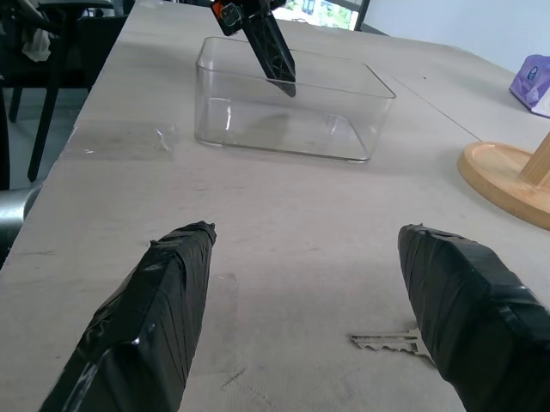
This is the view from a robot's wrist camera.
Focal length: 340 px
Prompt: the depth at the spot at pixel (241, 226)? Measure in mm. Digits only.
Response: 184

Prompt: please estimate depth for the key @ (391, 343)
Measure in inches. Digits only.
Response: 5.6

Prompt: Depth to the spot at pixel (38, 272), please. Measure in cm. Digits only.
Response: 14.0

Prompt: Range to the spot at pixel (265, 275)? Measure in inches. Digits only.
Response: 6.3

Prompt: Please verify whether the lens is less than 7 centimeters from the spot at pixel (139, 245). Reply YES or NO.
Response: NO

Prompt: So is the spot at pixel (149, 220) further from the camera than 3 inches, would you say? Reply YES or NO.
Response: YES

